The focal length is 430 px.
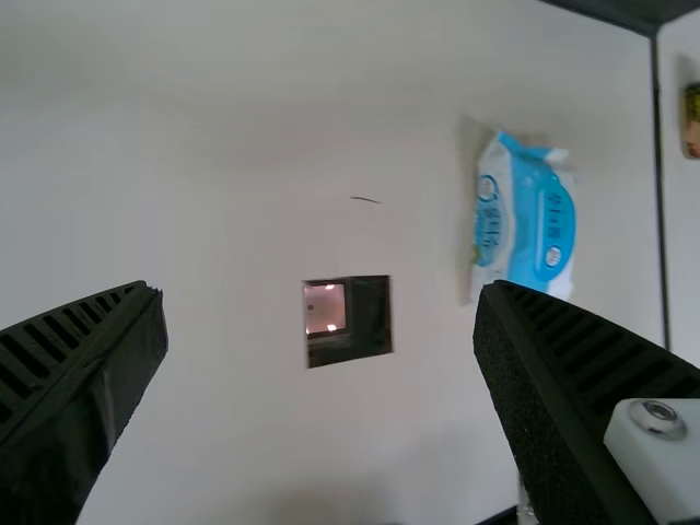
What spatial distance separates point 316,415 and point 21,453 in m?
0.247

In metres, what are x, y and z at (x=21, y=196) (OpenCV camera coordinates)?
(-0.171, -0.031, 0.219)

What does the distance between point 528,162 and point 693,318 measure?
1.313 ft

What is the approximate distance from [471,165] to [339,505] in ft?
0.924

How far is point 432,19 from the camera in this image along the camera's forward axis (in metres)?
0.335

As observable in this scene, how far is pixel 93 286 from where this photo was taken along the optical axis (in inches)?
9.20

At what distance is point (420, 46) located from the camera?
33.1cm

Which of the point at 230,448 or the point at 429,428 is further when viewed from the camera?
the point at 429,428

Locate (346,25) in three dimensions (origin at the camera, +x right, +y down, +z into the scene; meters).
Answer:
(-0.003, -0.165, 0.303)

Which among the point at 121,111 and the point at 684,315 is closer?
the point at 121,111

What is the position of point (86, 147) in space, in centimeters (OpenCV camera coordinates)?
(-14.5, -6.0, 23.3)

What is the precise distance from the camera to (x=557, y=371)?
8.0 centimetres

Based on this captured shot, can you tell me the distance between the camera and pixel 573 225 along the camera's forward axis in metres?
0.331

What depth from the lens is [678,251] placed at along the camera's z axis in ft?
1.697

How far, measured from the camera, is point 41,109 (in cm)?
22.3

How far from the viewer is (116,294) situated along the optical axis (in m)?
0.103

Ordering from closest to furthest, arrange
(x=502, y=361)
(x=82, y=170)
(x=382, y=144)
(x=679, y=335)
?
1. (x=502, y=361)
2. (x=82, y=170)
3. (x=382, y=144)
4. (x=679, y=335)

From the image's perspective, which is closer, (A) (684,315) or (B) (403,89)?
(B) (403,89)

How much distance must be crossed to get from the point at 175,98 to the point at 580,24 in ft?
1.301

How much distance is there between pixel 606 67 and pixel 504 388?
0.478 m

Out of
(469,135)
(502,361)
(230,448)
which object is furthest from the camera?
(469,135)

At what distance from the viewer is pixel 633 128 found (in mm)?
471

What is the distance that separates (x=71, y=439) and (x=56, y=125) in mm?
214
